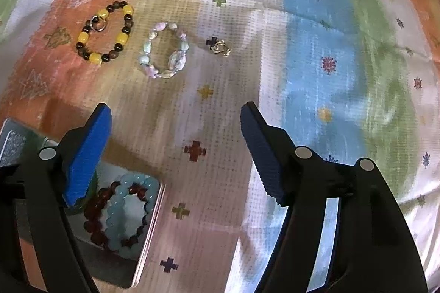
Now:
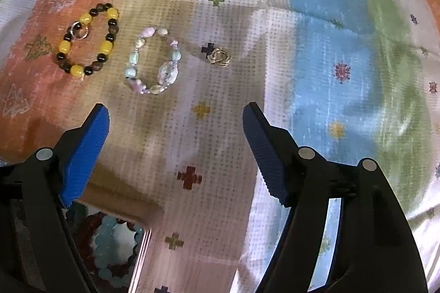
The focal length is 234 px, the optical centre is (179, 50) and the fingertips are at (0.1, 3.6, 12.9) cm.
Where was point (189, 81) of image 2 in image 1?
[195, 68]
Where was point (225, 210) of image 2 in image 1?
[227, 179]
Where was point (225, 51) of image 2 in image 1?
[226, 44]
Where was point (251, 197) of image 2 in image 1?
[250, 167]
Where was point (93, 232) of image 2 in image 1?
[105, 204]
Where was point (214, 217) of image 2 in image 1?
[218, 186]
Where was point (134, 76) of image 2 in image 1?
[148, 63]
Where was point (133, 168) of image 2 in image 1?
[145, 143]
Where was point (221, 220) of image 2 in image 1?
[224, 188]
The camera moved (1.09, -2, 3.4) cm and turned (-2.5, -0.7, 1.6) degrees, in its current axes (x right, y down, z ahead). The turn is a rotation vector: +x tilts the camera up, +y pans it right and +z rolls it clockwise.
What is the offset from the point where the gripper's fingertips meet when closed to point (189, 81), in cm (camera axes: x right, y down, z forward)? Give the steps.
Match in image 1: (195, 68)
Lens distortion: small
Corrected for the turn = (195, 68) rotated by (2.5, 0.7, -1.6) degrees = (198, 57)
Shift in y = 57 - 81 = -24 px
Pixels from centre = 57 - 50 = 7 px
Depth = (focal length · move down - pixels from centre · move ahead) / shift = (234 · (-2) - 7 · 3.4) / (-24) = (-468 - 23.8) / (-24) = -491.8 / (-24) = 20.5 cm
Right of the camera = (x - centre x) · depth / focal length = (189 - 179) · 20.5 / 234 = 0.9 cm
Down from the camera = (y - centre y) · depth / focal length = (81 - 50) · 20.5 / 234 = 2.7 cm
From the fingertips = (right, down, depth) - fingertips = (0.9, 2.7, 20.5) - (0.1, 3.6, 12.9) = (0.8, -0.9, 7.6) cm
Between the fingers? no
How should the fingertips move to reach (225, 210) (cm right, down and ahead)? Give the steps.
Match in image 1: (227, 179)
Lens distortion: too large to triangulate
Depth ≈ 14.6 cm
Right of the camera ≈ 3.5 cm
Down from the camera ≈ 12.3 cm
From the fingertips = (right, down, depth) - fingertips = (3.5, 12.3, 14.6) - (0.1, 3.6, 12.9) = (3.4, 8.7, 1.7) cm
Between the fingers? no
